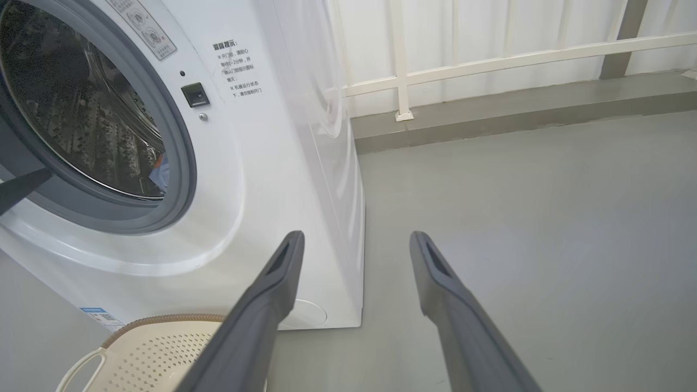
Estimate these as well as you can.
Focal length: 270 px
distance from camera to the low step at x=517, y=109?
approx. 96.4cm
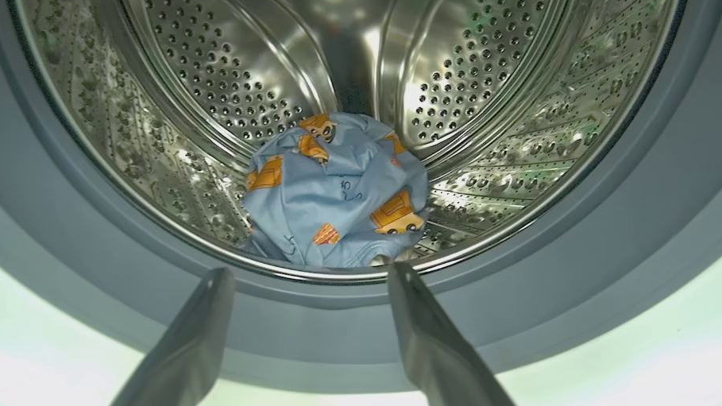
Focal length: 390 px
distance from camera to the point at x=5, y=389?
approx. 18.7cm
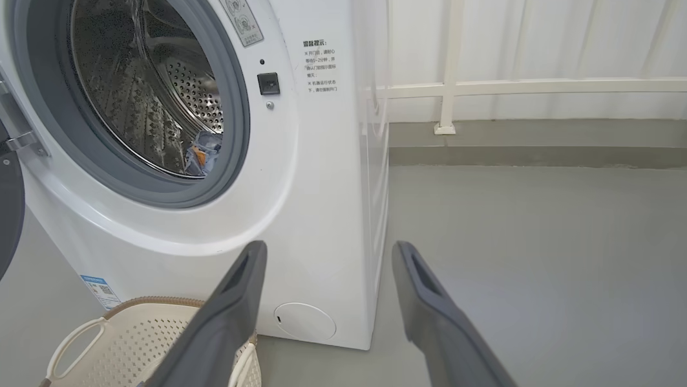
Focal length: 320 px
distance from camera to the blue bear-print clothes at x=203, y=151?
approx. 54.0cm
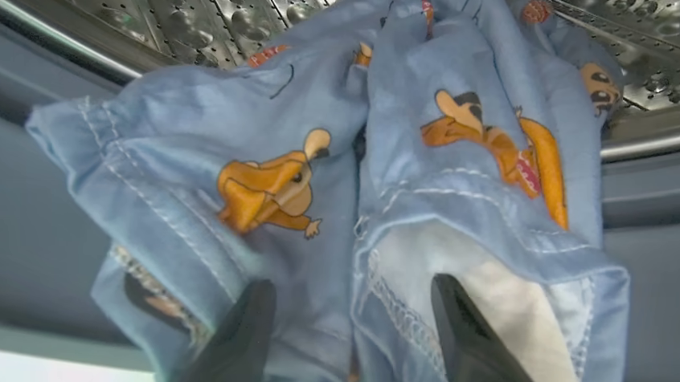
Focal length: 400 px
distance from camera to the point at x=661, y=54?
approx. 24.5cm
